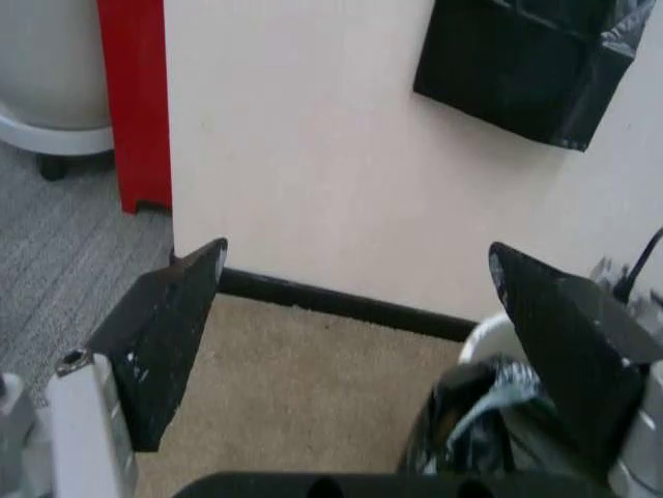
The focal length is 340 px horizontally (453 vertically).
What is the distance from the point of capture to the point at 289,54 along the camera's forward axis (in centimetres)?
51.9

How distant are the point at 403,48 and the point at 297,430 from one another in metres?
0.510

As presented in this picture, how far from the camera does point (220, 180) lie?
62.1 centimetres

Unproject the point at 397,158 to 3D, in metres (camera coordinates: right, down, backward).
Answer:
(0.125, -0.123, -0.605)

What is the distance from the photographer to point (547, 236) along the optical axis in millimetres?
682

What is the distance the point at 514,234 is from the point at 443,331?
0.233 meters

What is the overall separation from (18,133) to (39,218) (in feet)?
0.547

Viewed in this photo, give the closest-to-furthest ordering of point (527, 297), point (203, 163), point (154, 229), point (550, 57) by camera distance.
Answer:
point (527, 297)
point (550, 57)
point (203, 163)
point (154, 229)

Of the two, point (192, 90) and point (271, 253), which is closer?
point (192, 90)

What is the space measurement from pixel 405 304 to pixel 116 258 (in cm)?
64.2

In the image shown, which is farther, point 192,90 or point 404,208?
point 404,208

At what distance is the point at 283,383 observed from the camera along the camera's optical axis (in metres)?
0.647

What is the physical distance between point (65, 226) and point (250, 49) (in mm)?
544

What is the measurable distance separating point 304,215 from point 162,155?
351 mm

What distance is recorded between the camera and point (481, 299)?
76.6 cm

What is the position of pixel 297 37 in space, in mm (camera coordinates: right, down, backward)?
(-46, -240, -507)

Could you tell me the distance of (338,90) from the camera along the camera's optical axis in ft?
1.788

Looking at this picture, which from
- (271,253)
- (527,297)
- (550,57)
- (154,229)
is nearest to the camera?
(527,297)

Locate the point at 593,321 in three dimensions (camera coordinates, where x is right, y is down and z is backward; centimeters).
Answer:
(6.4, 1.3, -8.0)

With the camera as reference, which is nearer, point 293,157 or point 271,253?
point 293,157

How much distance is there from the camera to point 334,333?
749 mm

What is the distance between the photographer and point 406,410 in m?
0.675

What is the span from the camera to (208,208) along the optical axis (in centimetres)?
65.1
